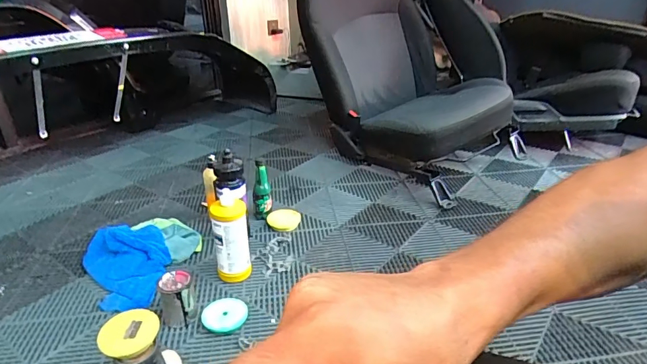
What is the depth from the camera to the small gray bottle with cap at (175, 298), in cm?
97.0
